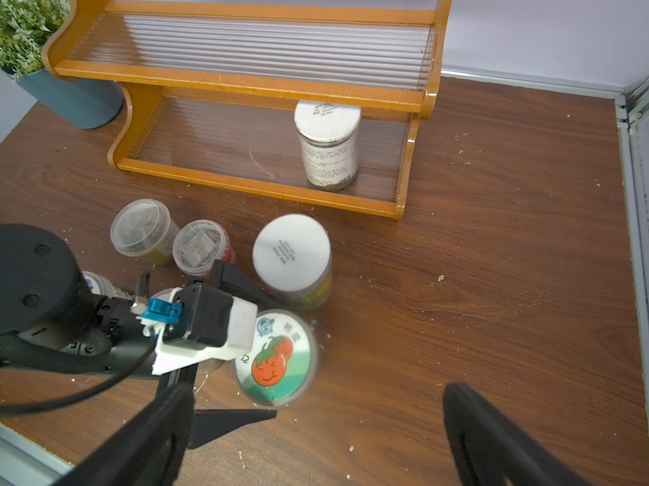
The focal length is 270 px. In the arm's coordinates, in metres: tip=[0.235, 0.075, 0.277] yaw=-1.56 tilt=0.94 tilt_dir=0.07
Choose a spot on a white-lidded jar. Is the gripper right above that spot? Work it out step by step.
White-lidded jar: at (293, 252)
Spot straight below the gripper: (325, 396)
Gap right in the image ≈ -0.029 m
Gap up in the image ≈ 0.129 m
Image right, in the arm's axes = (cos(yaw), sin(yaw)) = (cos(-1.56), sin(-1.56)) = (0.011, -1.000)
Image up, in the arm's axes = (-sin(yaw), cos(yaw)) = (1.000, 0.011)
Move = gap right × image right + gap up × image up = -0.029 × (0.011, -1.000) + 0.129 × (1.000, 0.011) = (0.129, 0.030) m
Target = tip + move = (0.235, 0.075) + (0.129, 0.030) = (0.364, 0.105) m
Length of the move = √(0.129² + 0.030²) = 0.132 m
Lined up (within 0.02 m)? 0.132 ≥ 0.02, so no
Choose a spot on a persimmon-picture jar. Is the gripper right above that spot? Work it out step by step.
Persimmon-picture jar: at (275, 357)
Spot straight below the gripper: (325, 396)
Gap right in the image ≈ -0.046 m
Gap up in the image ≈ 0.031 m
Image right, in the arm's axes = (cos(yaw), sin(yaw)) = (cos(-1.56), sin(-1.56)) = (0.011, -1.000)
Image up, in the arm's axes = (-sin(yaw), cos(yaw)) = (1.000, 0.011)
Move = gap right × image right + gap up × image up = -0.046 × (0.011, -1.000) + 0.031 × (1.000, 0.011) = (0.030, 0.046) m
Target = tip + move = (0.235, 0.075) + (0.030, 0.046) = (0.265, 0.121) m
Length of the move = √(0.030² + 0.046²) = 0.055 m
Lined up (within 0.02 m)? 0.055 ≥ 0.02, so no
